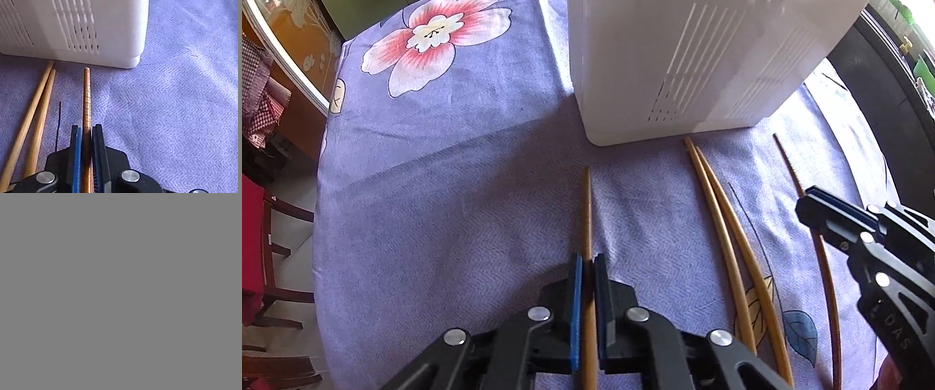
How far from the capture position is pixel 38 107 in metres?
0.161

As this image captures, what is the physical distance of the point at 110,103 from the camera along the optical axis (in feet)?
0.532

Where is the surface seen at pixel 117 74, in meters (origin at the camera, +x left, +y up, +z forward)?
(0.001, 0.017, 0.172)

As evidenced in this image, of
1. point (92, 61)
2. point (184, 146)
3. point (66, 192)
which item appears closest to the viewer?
point (66, 192)

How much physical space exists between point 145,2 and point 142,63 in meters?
0.062

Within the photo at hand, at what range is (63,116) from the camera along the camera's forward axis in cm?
15.7

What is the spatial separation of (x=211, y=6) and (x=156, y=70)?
0.354 feet

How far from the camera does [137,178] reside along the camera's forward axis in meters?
0.082

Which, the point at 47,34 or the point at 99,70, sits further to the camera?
the point at 99,70

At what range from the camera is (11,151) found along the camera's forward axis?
0.142 metres

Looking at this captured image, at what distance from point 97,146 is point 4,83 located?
0.382 feet

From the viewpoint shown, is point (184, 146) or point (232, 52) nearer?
point (184, 146)

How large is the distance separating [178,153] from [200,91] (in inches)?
1.99

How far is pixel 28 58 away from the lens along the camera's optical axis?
0.184 metres

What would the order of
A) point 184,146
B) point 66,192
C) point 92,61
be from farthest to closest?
point 92,61 > point 184,146 > point 66,192

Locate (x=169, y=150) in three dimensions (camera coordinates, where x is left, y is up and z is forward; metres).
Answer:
(-0.034, -0.036, 0.143)

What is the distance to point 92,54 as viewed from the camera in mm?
162

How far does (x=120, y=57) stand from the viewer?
16.0cm

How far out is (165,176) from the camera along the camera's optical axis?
0.135 meters

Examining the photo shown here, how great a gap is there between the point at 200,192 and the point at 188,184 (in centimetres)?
6.4

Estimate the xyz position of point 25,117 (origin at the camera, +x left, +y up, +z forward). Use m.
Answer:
(0.067, -0.016, 0.153)

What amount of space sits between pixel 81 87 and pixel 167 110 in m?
0.066

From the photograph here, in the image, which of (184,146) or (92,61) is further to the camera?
(92,61)
